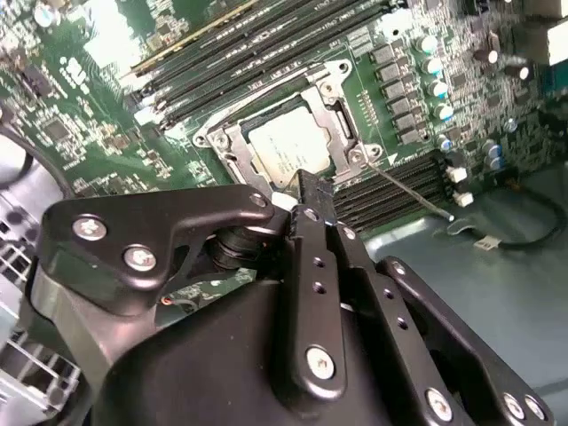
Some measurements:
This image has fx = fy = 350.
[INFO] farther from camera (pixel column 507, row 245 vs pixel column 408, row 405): Pixel column 507, row 245.
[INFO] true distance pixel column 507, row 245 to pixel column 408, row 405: 17 cm.
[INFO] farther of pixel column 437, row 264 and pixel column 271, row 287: Pixel column 437, row 264.
